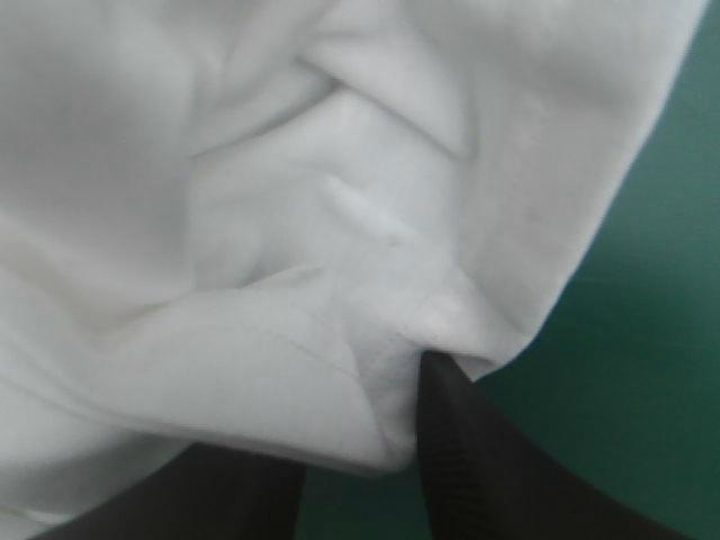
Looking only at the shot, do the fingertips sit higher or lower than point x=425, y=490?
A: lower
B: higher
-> B
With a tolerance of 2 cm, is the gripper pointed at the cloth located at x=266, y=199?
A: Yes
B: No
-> B
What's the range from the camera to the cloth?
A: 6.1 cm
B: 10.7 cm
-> B
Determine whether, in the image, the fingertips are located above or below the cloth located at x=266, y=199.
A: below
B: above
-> A
